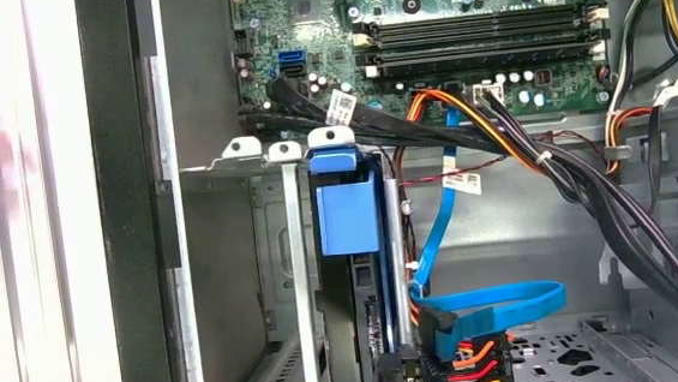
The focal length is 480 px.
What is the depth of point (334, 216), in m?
0.179
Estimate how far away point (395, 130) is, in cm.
25.2
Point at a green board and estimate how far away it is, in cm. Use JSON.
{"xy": [292, 12], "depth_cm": 31.6}
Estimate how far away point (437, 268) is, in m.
0.337
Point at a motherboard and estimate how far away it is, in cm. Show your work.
Location: (377, 0)
Opposite edges: (232, 7), (604, 7)
Span in the image = 604 - 232 = 372 px
Real span ~ 24.1 cm
Depth = focal length * real span / span in the image = 480 * 24.1 / 372 = 31.1 cm
